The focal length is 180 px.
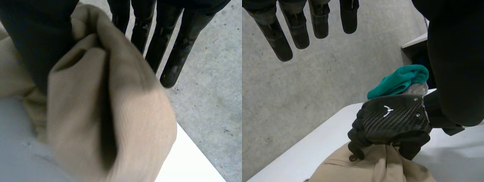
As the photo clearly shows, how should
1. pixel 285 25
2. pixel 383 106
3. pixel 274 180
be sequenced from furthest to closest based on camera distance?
1. pixel 285 25
2. pixel 274 180
3. pixel 383 106

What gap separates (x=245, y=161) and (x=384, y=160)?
497 millimetres

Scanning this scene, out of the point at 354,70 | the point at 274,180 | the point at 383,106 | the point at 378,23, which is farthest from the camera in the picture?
the point at 378,23

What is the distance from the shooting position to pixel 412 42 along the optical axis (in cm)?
169.3

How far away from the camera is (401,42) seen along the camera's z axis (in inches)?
68.83

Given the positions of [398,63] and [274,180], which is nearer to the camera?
[274,180]

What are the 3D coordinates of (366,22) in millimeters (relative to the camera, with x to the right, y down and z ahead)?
(23, -488, 1301)

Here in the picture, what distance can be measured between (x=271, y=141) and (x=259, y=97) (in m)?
0.163

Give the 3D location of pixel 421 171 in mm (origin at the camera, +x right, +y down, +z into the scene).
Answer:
(97, 134, 295)

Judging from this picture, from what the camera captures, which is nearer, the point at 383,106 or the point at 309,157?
the point at 383,106

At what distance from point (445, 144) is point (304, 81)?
0.625 meters

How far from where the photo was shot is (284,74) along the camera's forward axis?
2.361 feet

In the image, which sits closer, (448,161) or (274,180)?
(448,161)

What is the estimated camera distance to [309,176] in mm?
430

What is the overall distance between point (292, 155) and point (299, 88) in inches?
11.45

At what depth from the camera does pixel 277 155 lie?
2.087ft

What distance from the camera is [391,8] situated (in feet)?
5.574

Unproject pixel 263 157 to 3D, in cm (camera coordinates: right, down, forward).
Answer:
(-34.9, 23.2, 59.8)

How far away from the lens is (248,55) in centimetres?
62.2

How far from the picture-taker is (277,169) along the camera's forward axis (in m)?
0.538

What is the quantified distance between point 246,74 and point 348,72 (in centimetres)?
55.0

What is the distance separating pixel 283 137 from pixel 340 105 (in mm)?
353

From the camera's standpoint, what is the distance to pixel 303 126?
0.748m
